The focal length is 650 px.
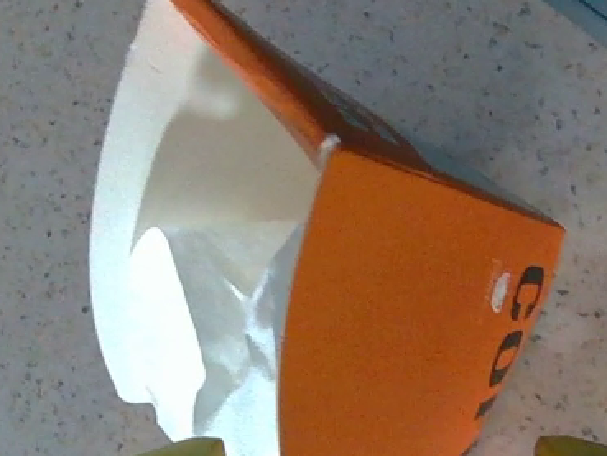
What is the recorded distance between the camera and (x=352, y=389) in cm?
11.6

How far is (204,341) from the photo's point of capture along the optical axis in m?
0.125

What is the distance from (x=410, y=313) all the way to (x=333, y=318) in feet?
0.082

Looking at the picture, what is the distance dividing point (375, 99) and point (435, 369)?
0.122 metres

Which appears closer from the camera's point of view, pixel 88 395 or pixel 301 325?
pixel 301 325

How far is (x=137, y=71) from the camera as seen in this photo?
0.119m

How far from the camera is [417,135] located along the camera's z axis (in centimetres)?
22.7

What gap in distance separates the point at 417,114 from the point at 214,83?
12.8 cm

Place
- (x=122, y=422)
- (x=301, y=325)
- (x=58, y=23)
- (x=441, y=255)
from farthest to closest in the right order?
1. (x=58, y=23)
2. (x=122, y=422)
3. (x=441, y=255)
4. (x=301, y=325)

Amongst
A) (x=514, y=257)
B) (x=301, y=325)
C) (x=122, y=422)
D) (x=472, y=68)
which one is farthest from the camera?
(x=122, y=422)

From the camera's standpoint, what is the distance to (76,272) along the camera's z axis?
0.288 metres

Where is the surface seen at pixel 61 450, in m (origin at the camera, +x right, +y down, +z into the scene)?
(-0.101, 0.094, 0.282)

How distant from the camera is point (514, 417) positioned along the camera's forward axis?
20.3 centimetres

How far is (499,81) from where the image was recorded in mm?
216

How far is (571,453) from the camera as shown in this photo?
0.257 ft

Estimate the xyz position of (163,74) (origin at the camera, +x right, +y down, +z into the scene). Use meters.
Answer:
(-0.025, -0.027, 0.118)

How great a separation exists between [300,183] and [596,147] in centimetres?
13.5

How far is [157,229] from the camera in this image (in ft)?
0.417

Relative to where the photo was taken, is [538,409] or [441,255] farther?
[538,409]

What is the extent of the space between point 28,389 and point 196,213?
21.1 centimetres

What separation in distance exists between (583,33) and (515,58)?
23mm

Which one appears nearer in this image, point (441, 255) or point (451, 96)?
point (441, 255)

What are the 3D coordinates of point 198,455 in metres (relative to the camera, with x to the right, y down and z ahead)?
(-0.013, 0.029, 0.085)
